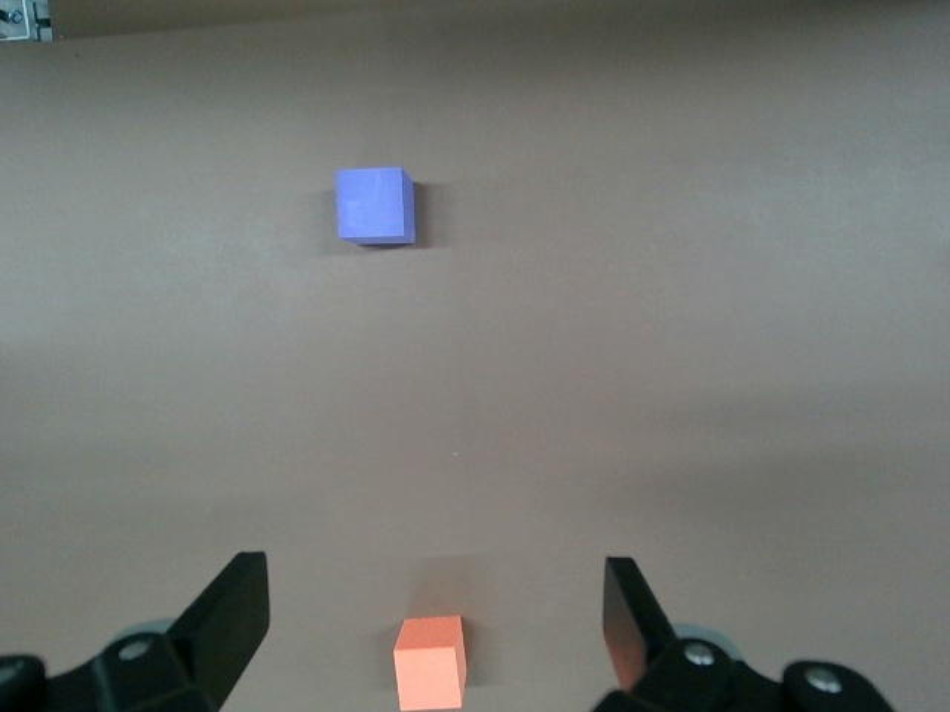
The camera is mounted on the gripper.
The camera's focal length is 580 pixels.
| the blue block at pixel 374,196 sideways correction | 77 mm to the left. |
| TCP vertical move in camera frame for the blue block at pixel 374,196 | Up. |
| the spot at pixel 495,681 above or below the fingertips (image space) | Below. |
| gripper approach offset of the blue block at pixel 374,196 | 360 mm. |
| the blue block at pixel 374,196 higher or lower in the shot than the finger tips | Higher. |
